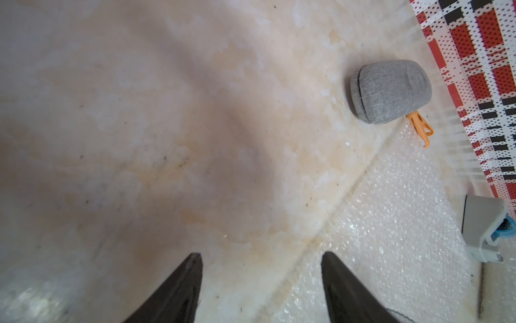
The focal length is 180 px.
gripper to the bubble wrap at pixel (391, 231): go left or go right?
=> Right
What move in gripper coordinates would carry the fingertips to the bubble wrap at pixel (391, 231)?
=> Right by 16.3 cm / down by 8.7 cm / forward by 9.9 cm
